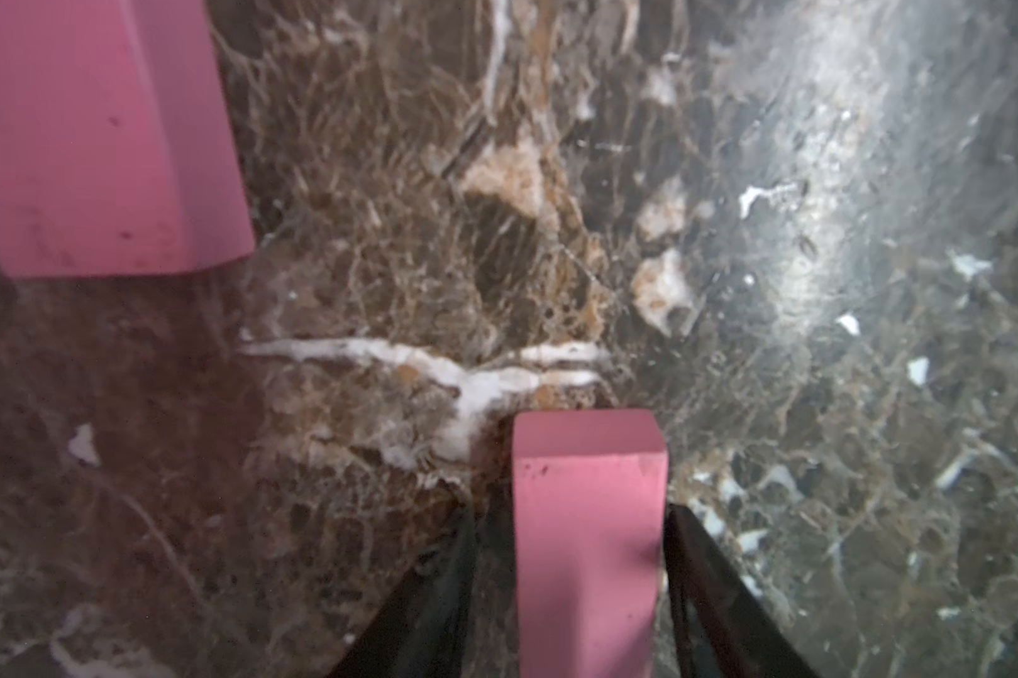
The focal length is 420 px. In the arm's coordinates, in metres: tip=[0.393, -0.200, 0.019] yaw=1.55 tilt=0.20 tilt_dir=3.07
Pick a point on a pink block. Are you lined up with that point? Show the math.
Pink block: at (589, 459)
Spot straight below the gripper: (569, 528)
Error right in the picture ≈ 0.004 m
Error up in the picture ≈ 0.027 m
Picture right, in the arm's axes = (cos(yaw), sin(yaw)) = (cos(1.55), sin(1.55)) = (0.021, 1.000)
Picture up, in the arm's axes = (-sin(yaw), cos(yaw)) = (-1.000, 0.021)
Move = error right × picture right + error up × picture up = 0.004 × (0.021, 1.000) + 0.027 × (-1.000, 0.021) = (-0.027, 0.005) m
New position = tip + move = (0.393, -0.200) + (-0.027, 0.005) = (0.366, -0.195) m
Distance to move = √((-0.027)² + 0.005²) = 0.027 m
Lined up (within 0.02 m)? 0.027 ≥ 0.02, so no
